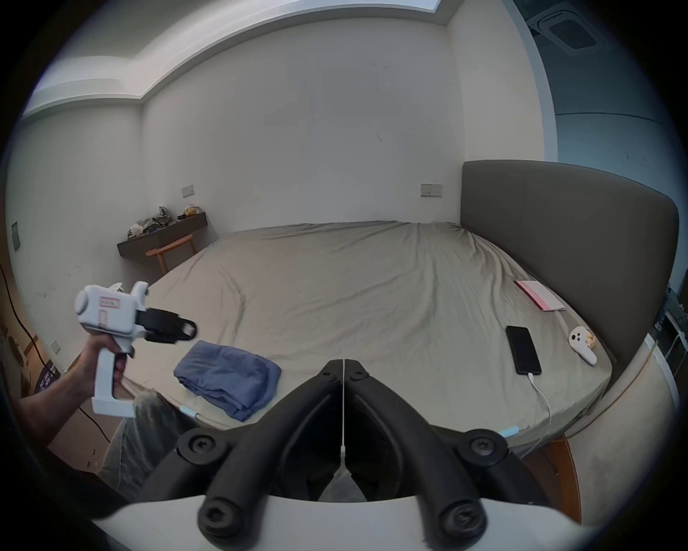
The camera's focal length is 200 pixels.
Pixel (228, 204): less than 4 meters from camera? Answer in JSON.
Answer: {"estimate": true}
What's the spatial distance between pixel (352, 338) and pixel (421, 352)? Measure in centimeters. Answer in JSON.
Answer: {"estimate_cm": 17.0}
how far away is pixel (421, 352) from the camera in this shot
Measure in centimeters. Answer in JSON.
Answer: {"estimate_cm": 42.2}
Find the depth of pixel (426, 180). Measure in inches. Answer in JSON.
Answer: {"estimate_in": 52.6}
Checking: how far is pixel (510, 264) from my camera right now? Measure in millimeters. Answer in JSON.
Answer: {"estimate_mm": 748}
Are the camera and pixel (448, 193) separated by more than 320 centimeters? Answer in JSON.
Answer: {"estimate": false}
